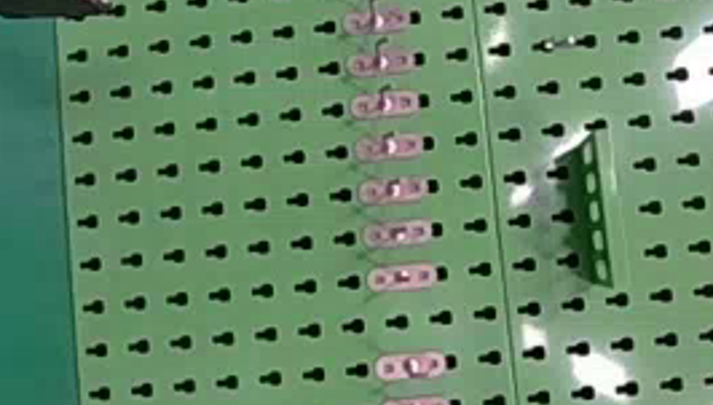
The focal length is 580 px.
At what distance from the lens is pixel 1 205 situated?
2.031ft

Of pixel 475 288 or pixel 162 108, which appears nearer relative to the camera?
pixel 475 288

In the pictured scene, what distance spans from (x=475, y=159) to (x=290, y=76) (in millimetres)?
244

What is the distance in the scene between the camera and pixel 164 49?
0.722 m

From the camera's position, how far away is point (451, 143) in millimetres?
667

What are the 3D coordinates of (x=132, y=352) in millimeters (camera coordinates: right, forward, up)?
(-258, 677, -175)

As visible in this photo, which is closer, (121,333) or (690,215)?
(690,215)

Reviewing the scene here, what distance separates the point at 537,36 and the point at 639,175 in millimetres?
199

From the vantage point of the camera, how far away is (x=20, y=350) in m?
0.619

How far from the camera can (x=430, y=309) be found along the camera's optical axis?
65.0 centimetres

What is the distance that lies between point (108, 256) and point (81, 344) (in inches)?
4.25

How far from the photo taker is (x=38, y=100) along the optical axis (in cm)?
68.5

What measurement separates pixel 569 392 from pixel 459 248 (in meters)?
0.204

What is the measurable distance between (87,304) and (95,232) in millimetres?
85

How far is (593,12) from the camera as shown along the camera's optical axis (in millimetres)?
667

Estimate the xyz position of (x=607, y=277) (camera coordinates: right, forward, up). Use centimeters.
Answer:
(26.2, 58.6, -7.8)

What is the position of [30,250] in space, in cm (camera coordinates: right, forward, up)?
(-35.4, 64.8, -5.3)

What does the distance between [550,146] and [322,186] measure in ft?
0.872

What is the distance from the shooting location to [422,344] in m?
0.647

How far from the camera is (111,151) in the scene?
0.704m
